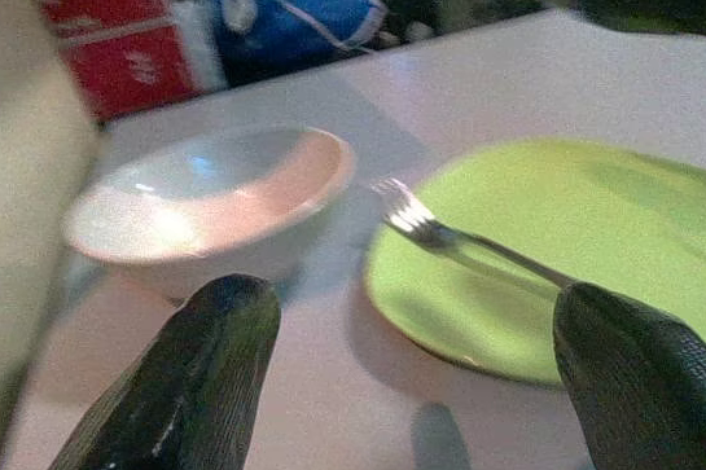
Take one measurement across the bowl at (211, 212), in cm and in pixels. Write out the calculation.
True span ≈ 14.3 cm
Opposite edges: (66, 240), (345, 188)
Apparent span = √((345 − 66)² + (240 − 188)²) = 284 px
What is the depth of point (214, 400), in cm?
6.9
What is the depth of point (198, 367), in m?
0.067
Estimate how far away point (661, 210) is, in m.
0.307
